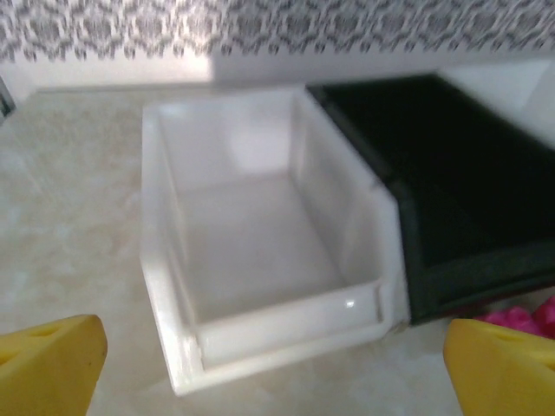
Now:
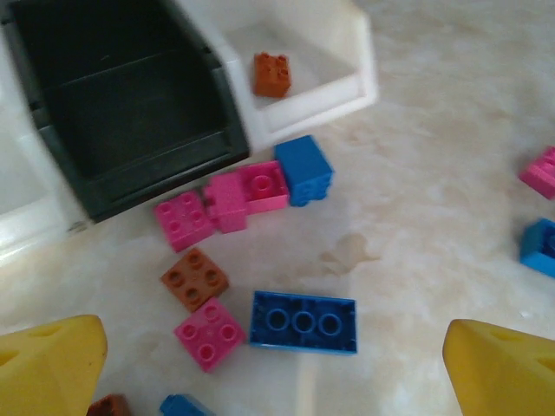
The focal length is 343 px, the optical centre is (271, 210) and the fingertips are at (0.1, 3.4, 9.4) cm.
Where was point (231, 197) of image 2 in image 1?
out of view
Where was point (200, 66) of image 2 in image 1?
[539, 167]
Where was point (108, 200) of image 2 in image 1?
[438, 301]
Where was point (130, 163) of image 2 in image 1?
[462, 260]
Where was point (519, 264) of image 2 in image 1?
out of view
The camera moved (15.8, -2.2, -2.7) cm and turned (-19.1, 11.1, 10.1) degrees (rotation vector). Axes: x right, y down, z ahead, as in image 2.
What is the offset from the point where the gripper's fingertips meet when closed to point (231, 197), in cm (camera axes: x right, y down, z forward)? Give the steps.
Same point in image 1: out of view, so can't triangulate
Depth ≈ 23.2 cm
Right of the camera = (x - centre x) · depth / focal length = (231 - 271) · 23.2 / 343 = -2.7 cm
Down from the camera = (y - centre y) · depth / focal length = (197 - 210) · 23.2 / 343 = -0.9 cm
From the fingertips = (right, down, depth) - fingertips = (-2.7, -0.9, 23.2) - (0.1, 3.4, 9.4) = (-2.8, -4.3, 13.8) cm
Is that point where the fingertips would close? no
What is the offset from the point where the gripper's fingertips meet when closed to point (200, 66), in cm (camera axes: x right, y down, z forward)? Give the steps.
Same point in image 1: (539, 167)
Lens distortion: small
With the camera's turn undone = (539, 167) rotated by (19.1, -11.1, -10.1) degrees = (448, 12)
Disparity in x = 448 - 200 = 248 px
Pixels from centre = 448 - 271 = 177 px
Depth = (focal length · move right - pixels from centre · move ahead) / disparity = (343 · 15.8 - 177 · (-2.7)) / 248 = (5419.4 - (-477.9)) / 248 = 5897.3 / 248 = 23.8 cm
Right of the camera = (x - centre x) · depth / focal length = (200 - 271) · 23.8 / 343 = -4.9 cm
Down from the camera = (y - centre y) · depth / focal length = (66 - 210) · 23.8 / 343 = -10.0 cm
From the fingertips = (right, down, depth) - fingertips = (-4.9, -10.0, 23.8) - (0.1, 3.4, 9.4) = (-5.0, -13.4, 14.4) cm
Is that point where the fingertips would close? no
